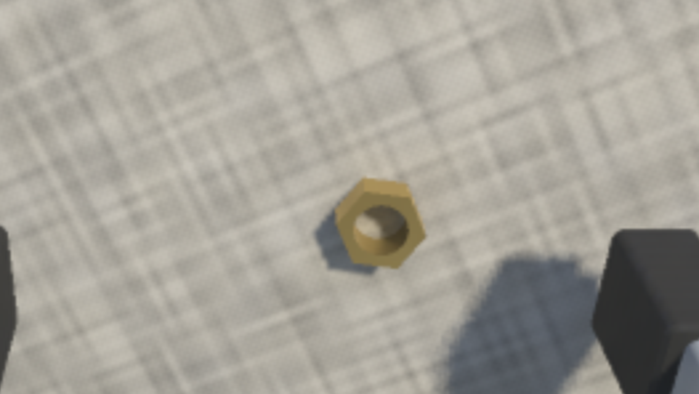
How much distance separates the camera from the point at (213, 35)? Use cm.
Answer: 12.3 centimetres
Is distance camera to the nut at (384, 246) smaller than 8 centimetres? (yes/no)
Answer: no
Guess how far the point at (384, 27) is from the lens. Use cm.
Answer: 12.3 centimetres
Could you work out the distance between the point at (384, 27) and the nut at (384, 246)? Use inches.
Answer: 1.1 inches
